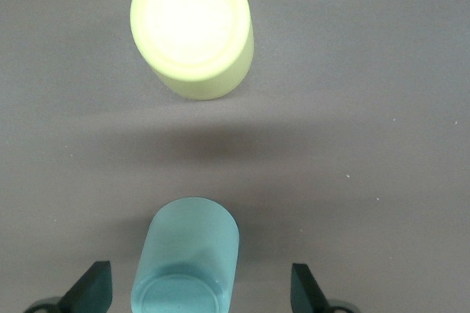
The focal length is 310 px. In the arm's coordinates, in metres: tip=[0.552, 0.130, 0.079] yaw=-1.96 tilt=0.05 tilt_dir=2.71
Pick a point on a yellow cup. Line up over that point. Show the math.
Yellow cup: at (189, 15)
Going straight down, the gripper lands at: (205, 265)
Gap right in the image ≈ -0.003 m
Gap up in the image ≈ 0.128 m
Image right, in the arm's axes = (cos(yaw), sin(yaw)) = (cos(-1.96), sin(-1.96)) = (-0.379, -0.925)
Image up, in the arm's axes = (-sin(yaw), cos(yaw)) = (0.925, -0.379)
Move = gap right × image right + gap up × image up = -0.003 × (-0.379, -0.925) + 0.128 × (0.925, -0.379) = (0.120, -0.046) m
Goal = tip + move = (0.552, 0.130) + (0.120, -0.046) = (0.672, 0.084) m
Length of the move = √(0.120² + (-0.046)²) = 0.129 m
Lined up already (within 0.02 m)? 0.129 ≥ 0.02, so no
